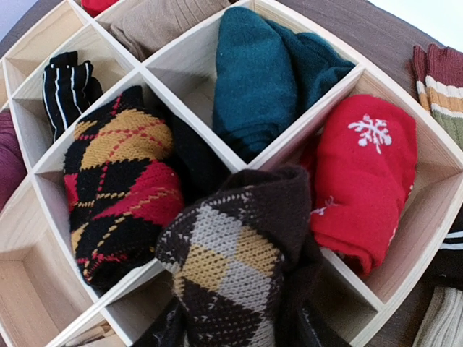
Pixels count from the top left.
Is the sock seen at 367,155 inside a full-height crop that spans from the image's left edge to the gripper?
no
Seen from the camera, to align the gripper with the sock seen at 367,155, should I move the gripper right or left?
right
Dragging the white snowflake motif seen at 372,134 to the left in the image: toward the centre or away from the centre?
toward the centre
